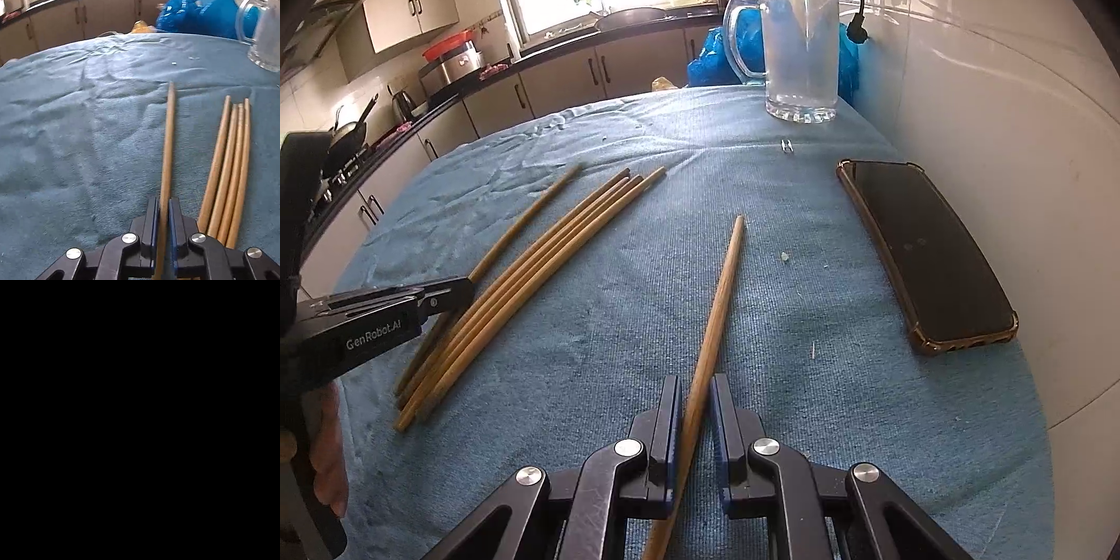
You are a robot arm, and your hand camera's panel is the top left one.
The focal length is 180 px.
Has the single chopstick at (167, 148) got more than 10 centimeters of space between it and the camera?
yes

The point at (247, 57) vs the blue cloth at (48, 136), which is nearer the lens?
the blue cloth at (48, 136)

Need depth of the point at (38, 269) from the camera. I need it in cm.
approx. 8.9 centimeters

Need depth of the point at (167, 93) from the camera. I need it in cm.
approx. 19.8 centimeters

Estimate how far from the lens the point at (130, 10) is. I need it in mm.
approx. 984 millimeters

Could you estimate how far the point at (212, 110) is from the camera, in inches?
approx. 7.1 inches

